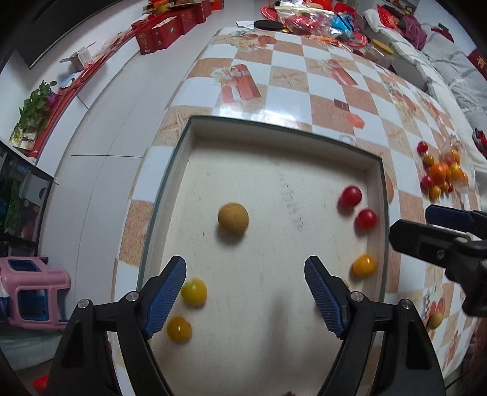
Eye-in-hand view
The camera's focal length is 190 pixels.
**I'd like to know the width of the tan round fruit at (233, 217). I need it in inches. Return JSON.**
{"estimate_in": 1.0}

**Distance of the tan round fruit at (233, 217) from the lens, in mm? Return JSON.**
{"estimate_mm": 147}

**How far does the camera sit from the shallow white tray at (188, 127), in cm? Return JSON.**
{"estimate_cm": 16.7}

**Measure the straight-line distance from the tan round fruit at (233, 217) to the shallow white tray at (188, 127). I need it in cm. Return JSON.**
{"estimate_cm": 10.0}

